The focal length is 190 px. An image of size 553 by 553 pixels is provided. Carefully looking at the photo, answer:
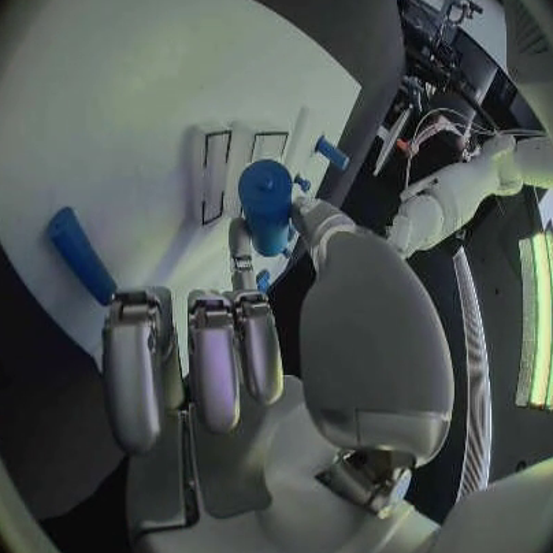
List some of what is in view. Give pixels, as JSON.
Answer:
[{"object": "blue cylinder", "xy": [266, 206]}]

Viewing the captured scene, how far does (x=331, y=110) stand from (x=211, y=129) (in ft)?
0.57

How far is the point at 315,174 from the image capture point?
275 mm

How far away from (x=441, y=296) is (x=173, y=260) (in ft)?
7.63

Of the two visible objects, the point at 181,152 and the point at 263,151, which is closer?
the point at 181,152

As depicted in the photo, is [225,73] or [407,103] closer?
[225,73]

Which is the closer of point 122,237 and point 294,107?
point 122,237

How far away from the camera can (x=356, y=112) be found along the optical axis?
0.26 meters

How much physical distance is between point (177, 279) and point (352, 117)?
0.33m

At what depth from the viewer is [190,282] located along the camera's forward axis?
0.549 ft

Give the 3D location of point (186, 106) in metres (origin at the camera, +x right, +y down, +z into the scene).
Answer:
(-0.049, -0.072, 0.076)

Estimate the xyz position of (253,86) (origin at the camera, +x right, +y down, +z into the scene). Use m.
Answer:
(-0.016, -0.102, 0.098)

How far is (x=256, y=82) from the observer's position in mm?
98

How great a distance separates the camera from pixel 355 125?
29.7 centimetres

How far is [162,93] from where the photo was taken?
2.43 inches

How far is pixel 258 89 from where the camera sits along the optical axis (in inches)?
4.02

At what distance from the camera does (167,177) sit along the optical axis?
0.09 m

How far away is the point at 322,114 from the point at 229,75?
0.461 ft
